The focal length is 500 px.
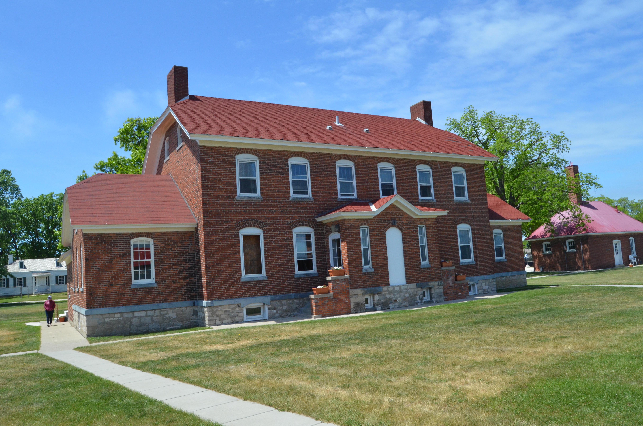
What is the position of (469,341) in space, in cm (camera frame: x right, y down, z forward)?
(335, 290, 1126)

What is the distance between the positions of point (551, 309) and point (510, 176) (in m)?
27.7

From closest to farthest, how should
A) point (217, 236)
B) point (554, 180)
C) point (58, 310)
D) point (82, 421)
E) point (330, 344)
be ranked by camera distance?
point (82, 421), point (330, 344), point (217, 236), point (58, 310), point (554, 180)

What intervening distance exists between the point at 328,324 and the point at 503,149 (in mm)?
29494

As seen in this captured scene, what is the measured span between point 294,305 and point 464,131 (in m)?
28.9

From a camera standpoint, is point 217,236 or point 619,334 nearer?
point 619,334

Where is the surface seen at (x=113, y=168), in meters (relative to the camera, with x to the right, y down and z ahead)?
(-16.40, -3.54, 39.29)

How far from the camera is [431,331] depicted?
13.3 m

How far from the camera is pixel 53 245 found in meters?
76.0

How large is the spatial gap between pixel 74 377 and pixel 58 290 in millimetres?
66361

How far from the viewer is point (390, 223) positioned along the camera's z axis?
70.5 ft

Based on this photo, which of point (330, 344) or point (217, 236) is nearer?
point (330, 344)

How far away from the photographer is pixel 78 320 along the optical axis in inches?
802

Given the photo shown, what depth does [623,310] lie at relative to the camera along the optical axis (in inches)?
566

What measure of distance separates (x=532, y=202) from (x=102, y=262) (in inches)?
1311

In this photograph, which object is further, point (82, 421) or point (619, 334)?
point (619, 334)

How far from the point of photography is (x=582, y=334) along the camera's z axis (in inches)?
428

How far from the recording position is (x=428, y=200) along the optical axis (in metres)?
24.8

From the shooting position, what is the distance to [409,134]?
26829 millimetres

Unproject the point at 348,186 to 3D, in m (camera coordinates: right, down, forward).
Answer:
(1.24, -1.23, 22.82)

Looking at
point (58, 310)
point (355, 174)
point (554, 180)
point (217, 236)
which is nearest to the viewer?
point (217, 236)

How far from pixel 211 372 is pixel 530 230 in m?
42.5

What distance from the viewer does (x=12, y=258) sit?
69.3 meters
